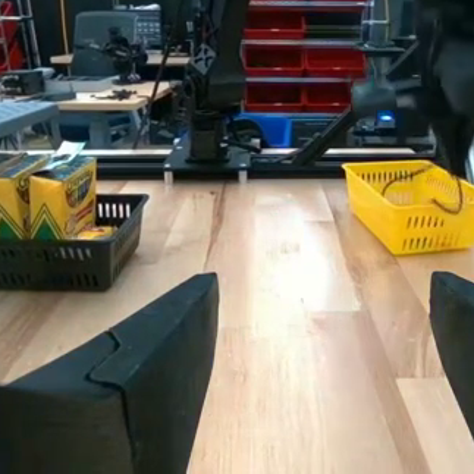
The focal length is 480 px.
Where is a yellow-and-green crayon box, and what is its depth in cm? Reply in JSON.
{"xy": [63, 185], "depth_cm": 37.5}
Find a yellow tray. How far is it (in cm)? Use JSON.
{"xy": [416, 226], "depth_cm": 45.7}
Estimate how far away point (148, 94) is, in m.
1.971
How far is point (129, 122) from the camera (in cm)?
228.6
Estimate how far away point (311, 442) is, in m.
0.256
